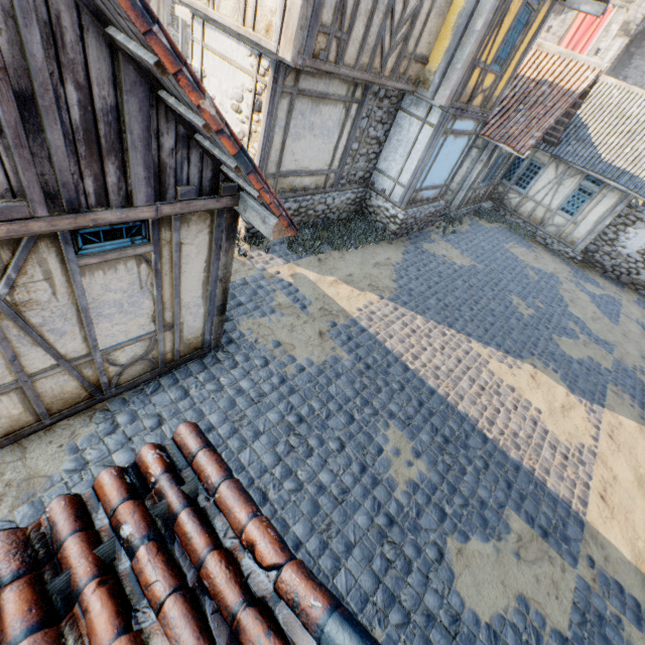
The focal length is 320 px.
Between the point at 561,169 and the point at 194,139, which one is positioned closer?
the point at 194,139

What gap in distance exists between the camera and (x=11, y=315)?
3008 millimetres

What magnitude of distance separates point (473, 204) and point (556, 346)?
8765 mm

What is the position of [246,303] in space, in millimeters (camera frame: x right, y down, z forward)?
(-1637, -401, 6938)

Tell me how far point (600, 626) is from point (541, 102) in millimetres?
14892

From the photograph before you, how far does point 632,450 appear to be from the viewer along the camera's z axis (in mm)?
7438

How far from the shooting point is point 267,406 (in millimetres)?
5414

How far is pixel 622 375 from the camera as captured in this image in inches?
380

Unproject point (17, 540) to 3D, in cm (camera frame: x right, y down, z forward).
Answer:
(-117, 84, 124)

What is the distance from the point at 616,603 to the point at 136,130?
28.2 feet

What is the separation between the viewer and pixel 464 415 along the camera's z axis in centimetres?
661

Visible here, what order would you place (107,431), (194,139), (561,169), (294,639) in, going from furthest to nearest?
(561,169), (107,431), (194,139), (294,639)

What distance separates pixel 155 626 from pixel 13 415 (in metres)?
4.10

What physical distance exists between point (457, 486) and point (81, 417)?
5876 millimetres

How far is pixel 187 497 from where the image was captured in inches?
57.0

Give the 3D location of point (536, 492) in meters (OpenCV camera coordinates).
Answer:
(3.89, 3.09, 5.86)

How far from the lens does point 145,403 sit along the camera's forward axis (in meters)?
4.84

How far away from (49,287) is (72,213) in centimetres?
100

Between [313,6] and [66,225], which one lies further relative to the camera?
[313,6]

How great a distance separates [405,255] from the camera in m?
10.8

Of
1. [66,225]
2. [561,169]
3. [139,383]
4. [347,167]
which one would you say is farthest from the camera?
[561,169]

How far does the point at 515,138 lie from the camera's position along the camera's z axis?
11.8m

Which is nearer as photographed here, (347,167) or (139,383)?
(139,383)
